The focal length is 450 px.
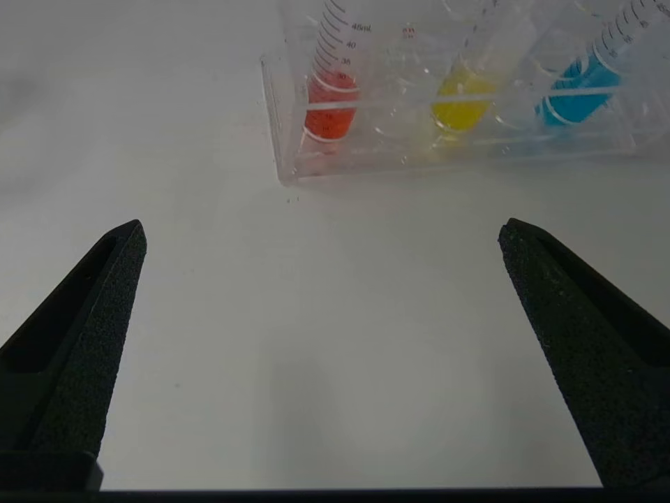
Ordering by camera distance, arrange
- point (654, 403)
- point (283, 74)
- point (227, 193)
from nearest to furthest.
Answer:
1. point (654, 403)
2. point (227, 193)
3. point (283, 74)

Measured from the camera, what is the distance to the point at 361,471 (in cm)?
22.6

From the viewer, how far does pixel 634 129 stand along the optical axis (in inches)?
13.02

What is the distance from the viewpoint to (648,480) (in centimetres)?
7.5

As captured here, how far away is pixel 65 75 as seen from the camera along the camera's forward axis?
25.4 cm

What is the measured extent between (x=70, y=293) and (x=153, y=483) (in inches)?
6.21

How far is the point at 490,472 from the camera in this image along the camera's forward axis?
24.0cm

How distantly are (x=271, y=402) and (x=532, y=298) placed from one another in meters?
0.154

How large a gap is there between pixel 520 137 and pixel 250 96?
17.8 centimetres

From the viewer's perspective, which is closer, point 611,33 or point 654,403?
point 654,403

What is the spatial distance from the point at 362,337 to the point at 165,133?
6.44 inches

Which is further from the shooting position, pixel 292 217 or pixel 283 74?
pixel 283 74

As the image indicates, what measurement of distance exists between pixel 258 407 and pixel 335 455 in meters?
0.045

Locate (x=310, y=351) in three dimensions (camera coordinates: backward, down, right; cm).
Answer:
(-23.8, 5.3, -1.4)

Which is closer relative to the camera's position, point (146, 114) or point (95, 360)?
point (95, 360)

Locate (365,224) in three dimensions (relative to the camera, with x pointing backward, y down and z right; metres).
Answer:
(-0.267, -0.016, 0.017)

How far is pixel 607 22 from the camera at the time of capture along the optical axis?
231mm

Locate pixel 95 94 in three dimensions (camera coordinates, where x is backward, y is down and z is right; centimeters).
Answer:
(-25.5, -9.4, -14.3)

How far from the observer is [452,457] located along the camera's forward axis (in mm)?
238

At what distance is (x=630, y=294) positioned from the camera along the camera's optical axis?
11.45 inches

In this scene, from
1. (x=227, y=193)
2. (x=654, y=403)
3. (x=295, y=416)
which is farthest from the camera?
(x=227, y=193)

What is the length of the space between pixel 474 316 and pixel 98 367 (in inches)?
8.66

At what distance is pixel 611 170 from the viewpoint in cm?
31.7
